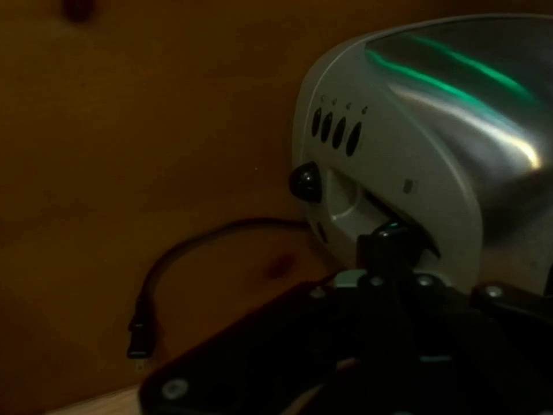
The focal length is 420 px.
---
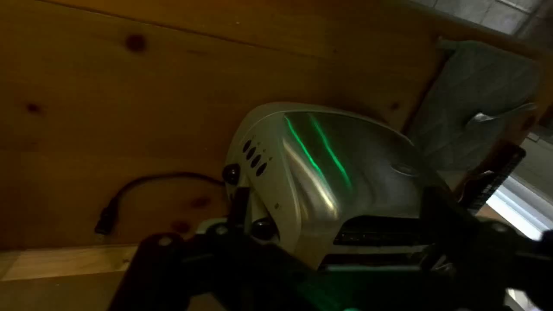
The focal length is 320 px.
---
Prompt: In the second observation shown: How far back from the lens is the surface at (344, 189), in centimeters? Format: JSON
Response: {"answer_cm": 29.6}

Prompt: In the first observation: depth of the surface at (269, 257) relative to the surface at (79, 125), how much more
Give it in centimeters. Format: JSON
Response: {"answer_cm": 7.8}

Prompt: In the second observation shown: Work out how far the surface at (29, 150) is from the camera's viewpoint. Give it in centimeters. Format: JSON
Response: {"answer_cm": 34.5}

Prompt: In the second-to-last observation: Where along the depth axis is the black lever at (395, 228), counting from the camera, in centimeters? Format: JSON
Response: {"answer_cm": 17.9}

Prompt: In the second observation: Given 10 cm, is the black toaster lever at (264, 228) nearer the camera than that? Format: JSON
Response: {"answer": false}

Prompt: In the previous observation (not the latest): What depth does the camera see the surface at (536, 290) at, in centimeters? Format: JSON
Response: {"answer_cm": 16.4}

